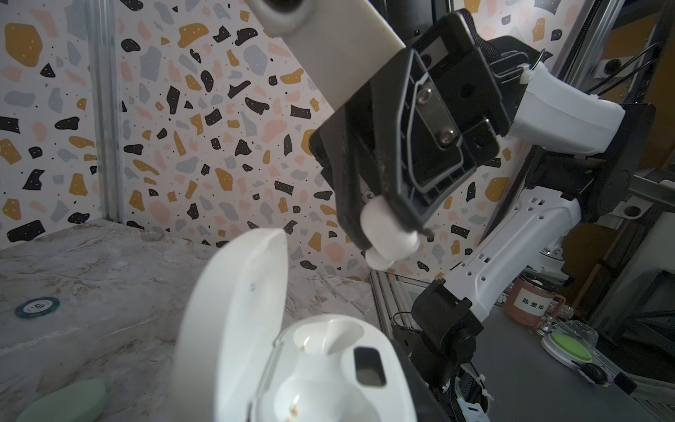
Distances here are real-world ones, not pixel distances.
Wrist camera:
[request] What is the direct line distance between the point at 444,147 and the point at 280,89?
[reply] roughly 22.0in
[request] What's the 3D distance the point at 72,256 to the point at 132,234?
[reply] roughly 4.8in
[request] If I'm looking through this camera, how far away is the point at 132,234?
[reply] roughly 22.3in
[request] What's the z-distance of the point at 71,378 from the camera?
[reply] roughly 10.7in
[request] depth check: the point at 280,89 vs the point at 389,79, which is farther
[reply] the point at 280,89
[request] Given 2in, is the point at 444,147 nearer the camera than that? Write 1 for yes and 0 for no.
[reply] 0
